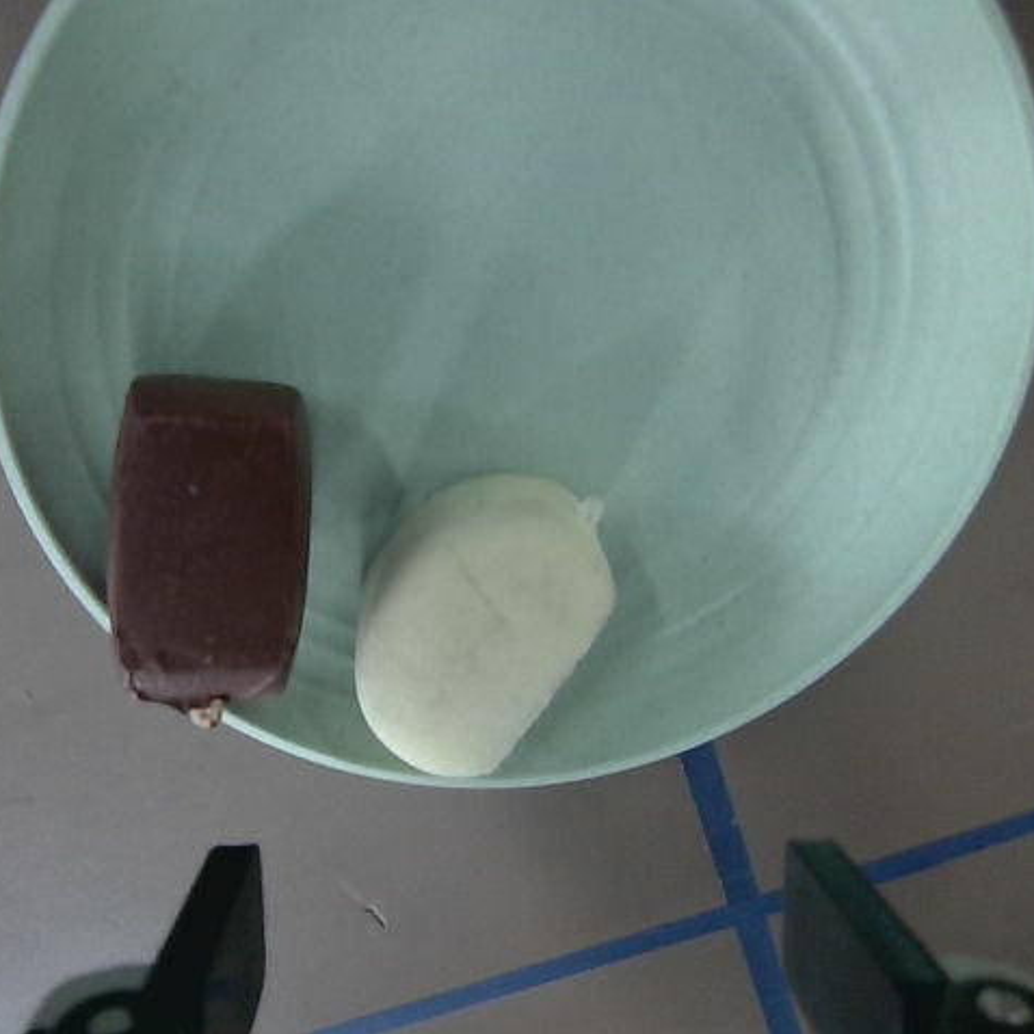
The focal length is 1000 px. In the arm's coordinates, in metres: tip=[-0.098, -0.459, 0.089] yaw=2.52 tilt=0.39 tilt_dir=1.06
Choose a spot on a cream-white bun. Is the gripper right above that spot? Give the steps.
Cream-white bun: pixel (483, 624)
Where the gripper would land: (490, 689)
Offset right in the image ≈ -0.002 m
Offset up in the image ≈ 0.015 m
Image right, in the arm's axes = (cos(yaw), sin(yaw)) = (cos(2.52), sin(2.52)) = (-0.813, 0.582)
Image up, in the arm's axes = (-sin(yaw), cos(yaw)) = (-0.582, -0.813)
Move = offset right × image right + offset up × image up = -0.002 × (-0.813, 0.582) + 0.015 × (-0.582, -0.813) = (-0.007, -0.013) m
New position = tip + move = (-0.098, -0.459) + (-0.007, -0.013) = (-0.105, -0.472) m
Distance to move = √((-0.007)² + (-0.013)²) = 0.015 m
Lined up (within 0.02 m)? 0.015 < 0.02, so yes
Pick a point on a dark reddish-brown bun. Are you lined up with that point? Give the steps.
Dark reddish-brown bun: pixel (208, 541)
Where the gripper would land: (490, 689)
Offset right in the image ≈ -0.053 m
Offset up in the image ≈ 0.037 m
Image right, in the arm's axes = (cos(yaw), sin(yaw)) = (cos(2.52), sin(2.52)) = (-0.813, 0.582)
Image up, in the arm's axes = (-sin(yaw), cos(yaw)) = (-0.582, -0.813)
Move = offset right × image right + offset up × image up = -0.053 × (-0.813, 0.582) + 0.037 × (-0.582, -0.813) = (0.022, -0.061) m
New position = tip + move = (-0.098, -0.459) + (0.022, -0.061) = (-0.076, -0.520) m
Distance to move = √(0.022² + (-0.061)²) = 0.065 m
Lined up (within 0.02 m)? 0.065 ≥ 0.02, so no
